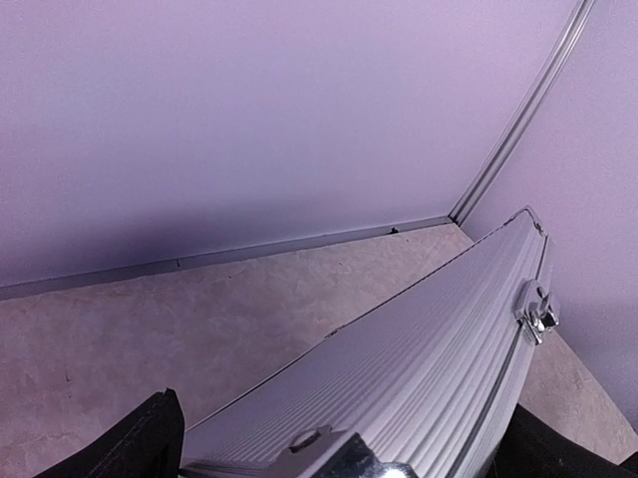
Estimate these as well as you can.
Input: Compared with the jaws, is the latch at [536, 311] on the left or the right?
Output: right
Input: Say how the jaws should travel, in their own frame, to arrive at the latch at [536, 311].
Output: right by 6.8 cm; up by 2.4 cm; forward by 1.3 cm
